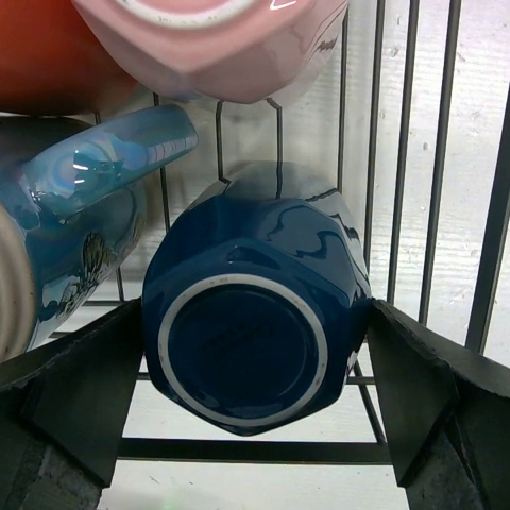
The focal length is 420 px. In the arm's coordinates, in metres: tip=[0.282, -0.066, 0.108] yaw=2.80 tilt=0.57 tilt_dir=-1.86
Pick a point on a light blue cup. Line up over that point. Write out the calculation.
Light blue cup: pixel (39, 201)
Going straight down, the gripper lands at: (253, 326)
Error right in the image ≈ -0.058 m
Error up in the image ≈ 0.047 m
Image right, in the arm's axes = (cos(yaw), sin(yaw)) = (cos(2.80), sin(2.80)) = (-0.942, 0.335)
Image up, in the arm's axes = (-sin(yaw), cos(yaw)) = (-0.335, -0.942)
Move = error right × image right + error up × image up = -0.058 × (-0.942, 0.335) + 0.047 × (-0.335, -0.942) = (0.039, -0.064) m
Goal = tip + move = (0.282, -0.066) + (0.039, -0.064) = (0.321, -0.130) m
Length of the move = √(0.039² + (-0.064)²) = 0.075 m
Lined up before moving (within 0.02 m)? 0.075 ≥ 0.02, so no
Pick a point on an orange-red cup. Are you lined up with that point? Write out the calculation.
Orange-red cup: pixel (4, 55)
Going straight down, the gripper lands at: (253, 326)
Error right in the image ≈ -0.068 m
Error up in the image ≈ 0.086 m
Image right, in the arm's axes = (cos(yaw), sin(yaw)) = (cos(2.80), sin(2.80)) = (-0.942, 0.335)
Image up, in the arm's axes = (-sin(yaw), cos(yaw)) = (-0.335, -0.942)
Move = error right × image right + error up × image up = -0.068 × (-0.942, 0.335) + 0.086 × (-0.335, -0.942) = (0.035, -0.104) m
Goal = tip + move = (0.282, -0.066) + (0.035, -0.104) = (0.317, -0.170) m
Length of the move = √(0.035² + (-0.104)²) = 0.110 m
Lined up (within 0.02 m)? 0.110 ≥ 0.02, so no
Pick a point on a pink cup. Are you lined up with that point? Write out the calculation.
Pink cup: pixel (228, 50)
Going straight down, the gripper lands at: (253, 326)
Error right in the image ≈ -0.003 m
Error up in the image ≈ 0.084 m
Image right, in the arm's axes = (cos(yaw), sin(yaw)) = (cos(2.80), sin(2.80)) = (-0.942, 0.335)
Image up, in the arm's axes = (-sin(yaw), cos(yaw)) = (-0.335, -0.942)
Move = error right × image right + error up × image up = -0.003 × (-0.942, 0.335) + 0.084 × (-0.335, -0.942) = (-0.025, -0.080) m
Goal = tip + move = (0.282, -0.066) + (-0.025, -0.080) = (0.257, -0.146) m
Length of the move = √((-0.025)² + (-0.080)²) = 0.084 m
Lined up (within 0.02 m)? 0.084 ≥ 0.02, so no
